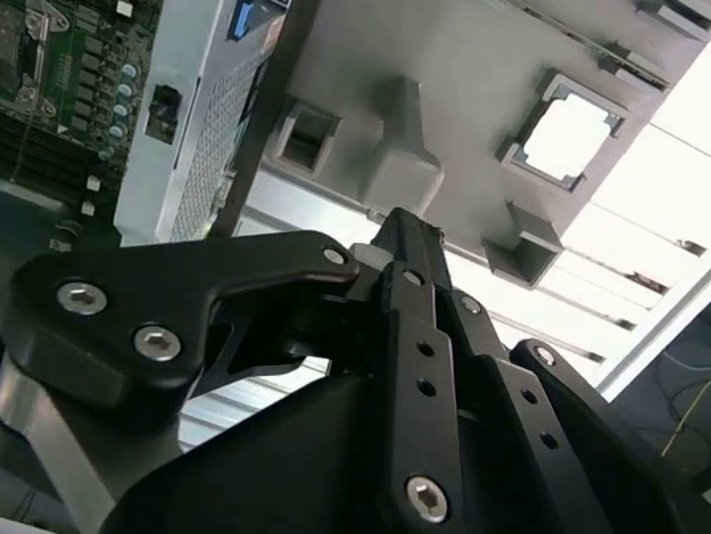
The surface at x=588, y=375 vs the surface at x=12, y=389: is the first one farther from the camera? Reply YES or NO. YES
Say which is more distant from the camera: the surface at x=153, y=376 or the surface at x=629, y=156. the surface at x=629, y=156
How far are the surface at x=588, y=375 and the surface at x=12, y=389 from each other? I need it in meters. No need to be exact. 0.46 m
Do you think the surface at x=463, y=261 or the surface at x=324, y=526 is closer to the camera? the surface at x=324, y=526
